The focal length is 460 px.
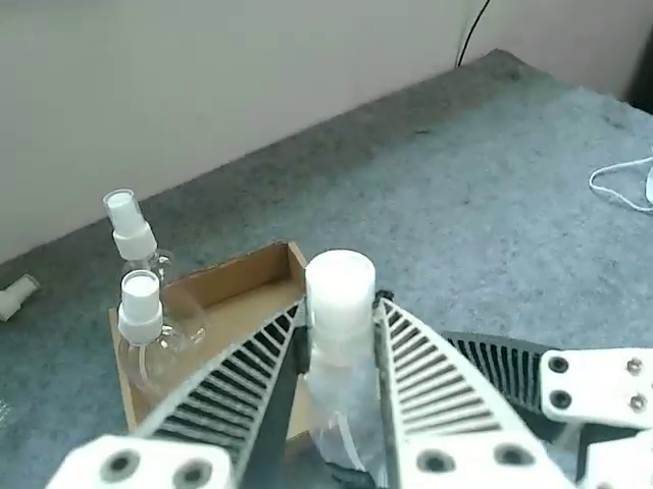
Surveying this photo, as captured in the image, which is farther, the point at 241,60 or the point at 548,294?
the point at 241,60

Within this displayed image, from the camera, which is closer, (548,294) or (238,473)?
(238,473)

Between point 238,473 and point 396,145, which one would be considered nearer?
point 238,473

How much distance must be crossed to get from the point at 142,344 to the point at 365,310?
0.18m

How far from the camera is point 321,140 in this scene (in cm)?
56.8

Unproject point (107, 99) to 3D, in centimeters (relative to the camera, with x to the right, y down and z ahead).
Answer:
(-20.1, -13.4, 42.6)

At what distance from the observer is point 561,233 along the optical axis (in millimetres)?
435

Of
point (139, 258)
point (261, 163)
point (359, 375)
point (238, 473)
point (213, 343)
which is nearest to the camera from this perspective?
point (238, 473)

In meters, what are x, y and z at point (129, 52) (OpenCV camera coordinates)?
(-0.176, -0.173, 0.415)

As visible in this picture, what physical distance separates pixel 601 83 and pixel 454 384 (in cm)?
110.2

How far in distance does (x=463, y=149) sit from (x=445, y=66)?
210mm

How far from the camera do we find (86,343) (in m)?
0.38

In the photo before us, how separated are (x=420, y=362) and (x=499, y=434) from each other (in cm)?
2.4

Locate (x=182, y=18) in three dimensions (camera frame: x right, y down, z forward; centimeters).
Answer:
(-13.2, -20.8, 42.6)

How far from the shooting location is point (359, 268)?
0.12 meters

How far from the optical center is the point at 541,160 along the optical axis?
1.693 ft

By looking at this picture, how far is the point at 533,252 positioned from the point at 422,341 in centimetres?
35.7

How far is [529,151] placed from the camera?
53.0 cm

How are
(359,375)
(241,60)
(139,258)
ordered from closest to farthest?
(359,375) → (139,258) → (241,60)

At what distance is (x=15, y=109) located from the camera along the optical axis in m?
0.39

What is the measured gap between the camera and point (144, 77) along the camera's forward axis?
0.43 meters

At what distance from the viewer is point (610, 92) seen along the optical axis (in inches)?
40.10

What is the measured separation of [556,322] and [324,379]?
0.30 metres
